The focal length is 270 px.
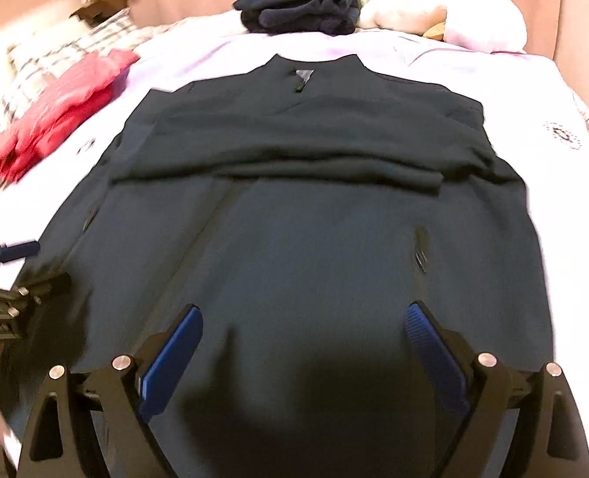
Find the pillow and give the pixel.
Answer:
(440, 13)

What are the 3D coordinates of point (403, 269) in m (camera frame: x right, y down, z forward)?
(0.067, 0.019, 0.156)

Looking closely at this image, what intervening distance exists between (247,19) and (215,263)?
0.690 meters

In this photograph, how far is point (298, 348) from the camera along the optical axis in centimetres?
13.4

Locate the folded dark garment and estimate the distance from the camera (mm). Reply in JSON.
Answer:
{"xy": [301, 8], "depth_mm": 418}

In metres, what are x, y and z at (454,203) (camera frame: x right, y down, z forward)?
(0.127, -0.028, 0.185)

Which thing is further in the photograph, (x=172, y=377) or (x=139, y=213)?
(x=139, y=213)

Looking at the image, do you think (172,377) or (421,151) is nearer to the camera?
(172,377)

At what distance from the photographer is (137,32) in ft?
2.606

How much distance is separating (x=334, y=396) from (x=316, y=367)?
18mm

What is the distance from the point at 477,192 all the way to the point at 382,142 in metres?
0.095

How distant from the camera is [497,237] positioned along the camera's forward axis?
0.520 feet

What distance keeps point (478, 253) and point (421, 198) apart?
6.3 cm

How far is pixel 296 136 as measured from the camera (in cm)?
23.4

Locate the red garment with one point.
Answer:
(56, 113)

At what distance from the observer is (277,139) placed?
0.762 ft

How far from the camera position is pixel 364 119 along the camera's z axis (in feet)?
0.814

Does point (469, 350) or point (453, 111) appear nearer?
point (469, 350)

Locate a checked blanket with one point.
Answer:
(34, 62)

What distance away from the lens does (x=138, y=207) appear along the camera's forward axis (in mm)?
230

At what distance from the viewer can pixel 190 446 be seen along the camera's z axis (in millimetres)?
101
